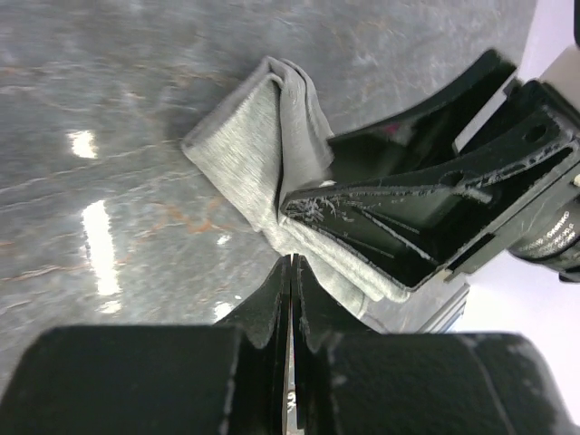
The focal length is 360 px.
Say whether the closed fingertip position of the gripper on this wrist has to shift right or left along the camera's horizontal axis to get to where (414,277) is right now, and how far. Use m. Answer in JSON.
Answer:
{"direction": "right", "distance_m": 0.063}

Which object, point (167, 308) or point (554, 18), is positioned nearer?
point (167, 308)

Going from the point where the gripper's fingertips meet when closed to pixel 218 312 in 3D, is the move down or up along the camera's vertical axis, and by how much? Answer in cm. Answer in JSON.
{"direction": "down", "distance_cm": 4.6}

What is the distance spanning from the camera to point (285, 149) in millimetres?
215

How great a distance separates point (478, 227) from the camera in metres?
0.155

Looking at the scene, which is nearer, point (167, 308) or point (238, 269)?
point (167, 308)

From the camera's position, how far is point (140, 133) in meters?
0.172

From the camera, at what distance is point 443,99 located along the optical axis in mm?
187

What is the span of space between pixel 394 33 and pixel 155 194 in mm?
245

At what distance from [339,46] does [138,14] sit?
5.79 inches

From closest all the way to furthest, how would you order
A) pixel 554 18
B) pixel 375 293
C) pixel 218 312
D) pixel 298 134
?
1. pixel 298 134
2. pixel 218 312
3. pixel 375 293
4. pixel 554 18

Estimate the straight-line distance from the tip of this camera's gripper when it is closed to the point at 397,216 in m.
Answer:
0.060

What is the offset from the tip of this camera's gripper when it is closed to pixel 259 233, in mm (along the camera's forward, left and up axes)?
(103, 24, 8)

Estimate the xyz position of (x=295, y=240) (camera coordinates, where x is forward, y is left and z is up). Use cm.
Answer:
(26.4, 0.0, -1.6)

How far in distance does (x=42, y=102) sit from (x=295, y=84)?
0.409ft

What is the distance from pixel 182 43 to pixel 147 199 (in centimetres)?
8.0

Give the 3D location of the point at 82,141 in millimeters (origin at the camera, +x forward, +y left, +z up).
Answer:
(154, 93, 34)

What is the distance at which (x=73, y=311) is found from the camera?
6.81 inches

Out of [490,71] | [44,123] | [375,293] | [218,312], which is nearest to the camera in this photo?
[44,123]

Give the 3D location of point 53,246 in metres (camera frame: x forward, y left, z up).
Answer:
(0.158, 0.109, -0.013)

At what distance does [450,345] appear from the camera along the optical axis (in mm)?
33

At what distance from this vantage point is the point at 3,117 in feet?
0.436

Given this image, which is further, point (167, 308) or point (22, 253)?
point (167, 308)

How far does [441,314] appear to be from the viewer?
68.7 centimetres

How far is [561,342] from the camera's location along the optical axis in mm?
689

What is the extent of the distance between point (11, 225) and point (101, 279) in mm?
48

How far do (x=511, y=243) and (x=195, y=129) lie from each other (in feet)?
0.556
